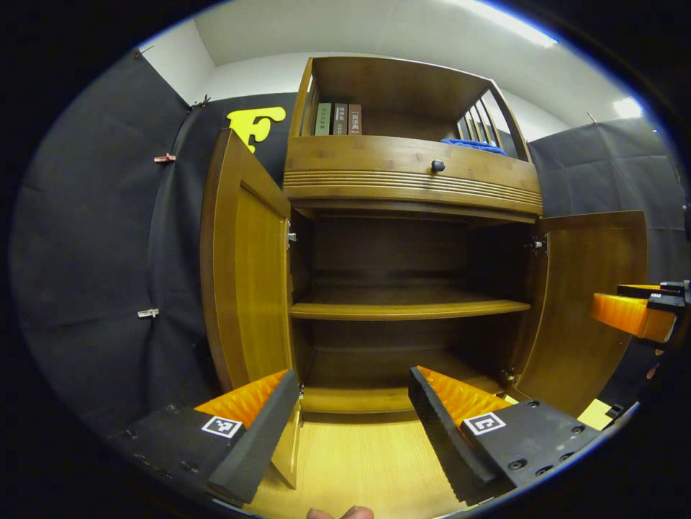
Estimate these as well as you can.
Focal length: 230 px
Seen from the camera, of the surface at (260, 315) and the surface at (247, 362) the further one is the surface at (260, 315).
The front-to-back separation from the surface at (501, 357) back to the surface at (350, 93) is 6 inches.
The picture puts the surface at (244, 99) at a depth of 31 inches.
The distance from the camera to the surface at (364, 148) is 15 inches.
